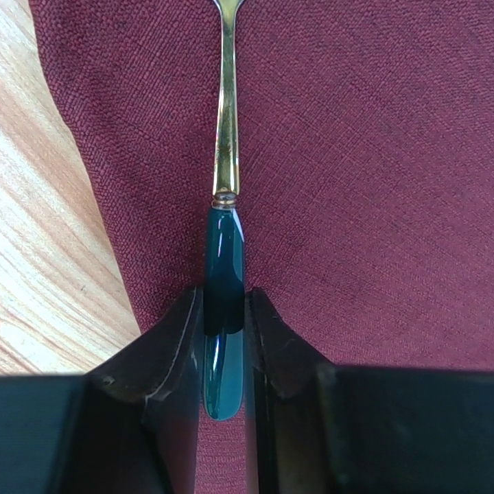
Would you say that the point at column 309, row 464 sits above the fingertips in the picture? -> No
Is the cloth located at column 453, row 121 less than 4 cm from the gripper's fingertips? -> No
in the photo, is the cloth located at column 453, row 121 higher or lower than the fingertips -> Higher
